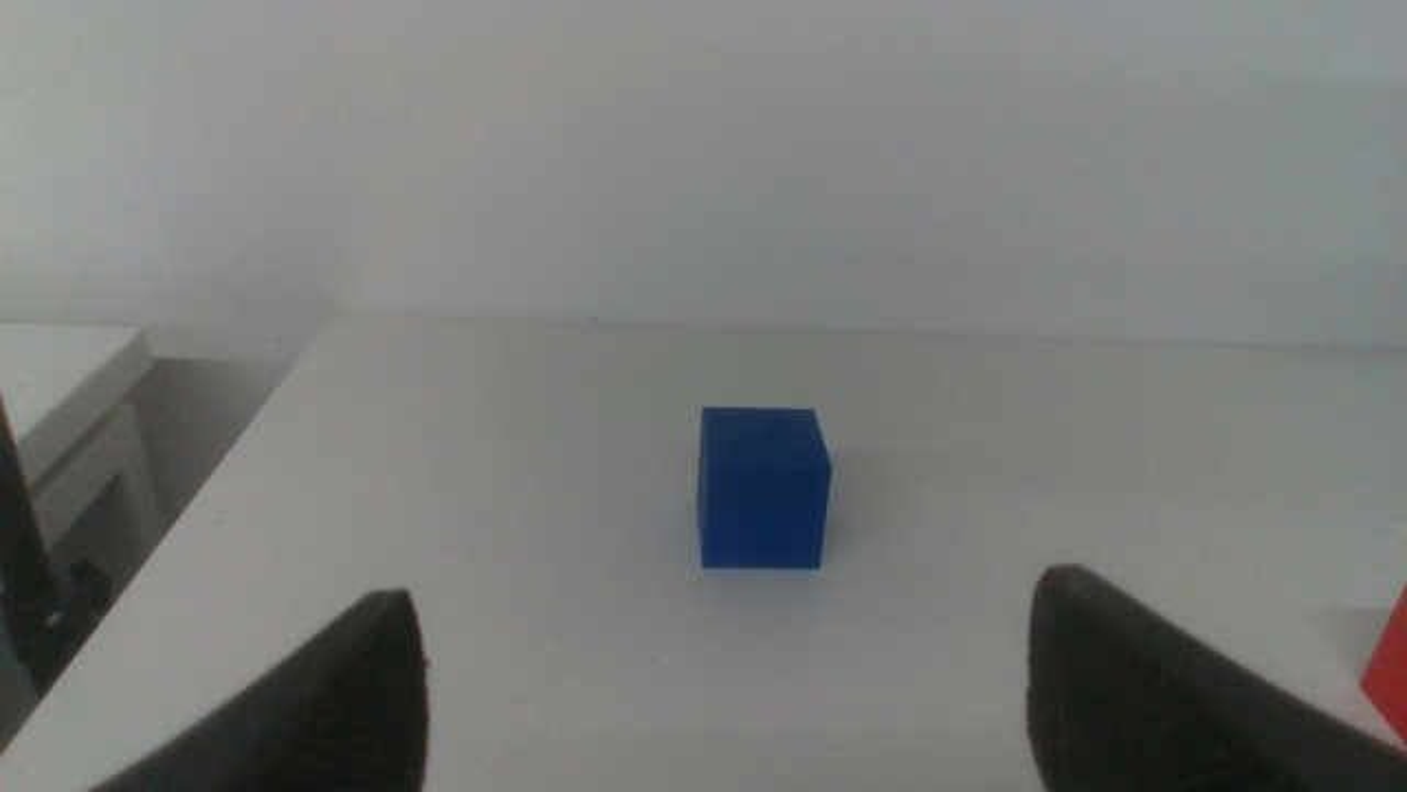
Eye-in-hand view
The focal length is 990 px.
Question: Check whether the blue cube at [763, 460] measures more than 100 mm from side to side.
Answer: No

